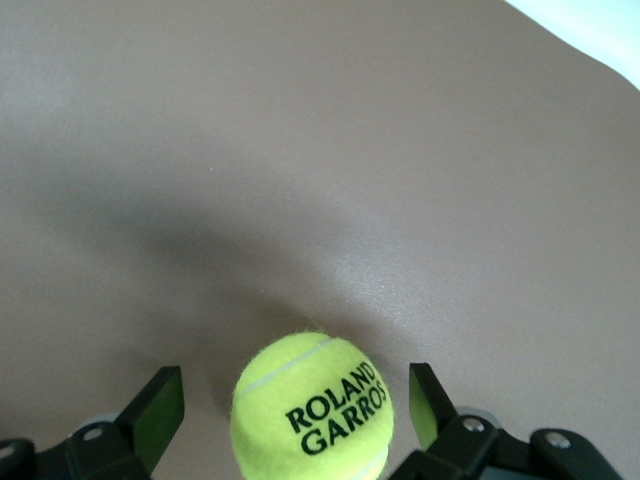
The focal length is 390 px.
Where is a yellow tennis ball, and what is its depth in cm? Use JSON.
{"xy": [312, 410], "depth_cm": 13.6}
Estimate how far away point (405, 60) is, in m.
0.206
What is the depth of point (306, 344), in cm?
15.9
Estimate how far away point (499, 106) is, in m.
0.209
